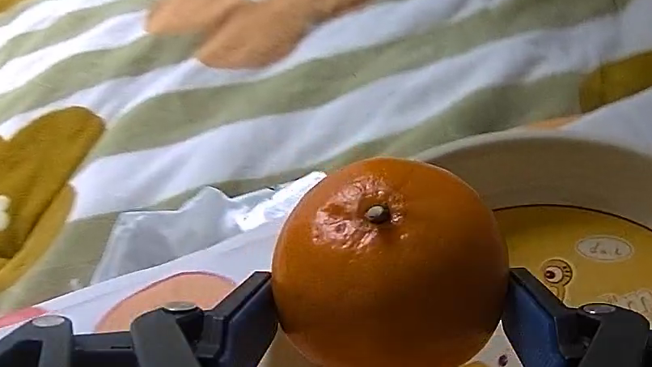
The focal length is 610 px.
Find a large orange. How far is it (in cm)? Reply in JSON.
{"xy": [390, 266], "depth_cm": 12.5}
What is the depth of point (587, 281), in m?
0.223
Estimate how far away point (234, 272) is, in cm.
24.9
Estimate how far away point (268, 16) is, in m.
0.692
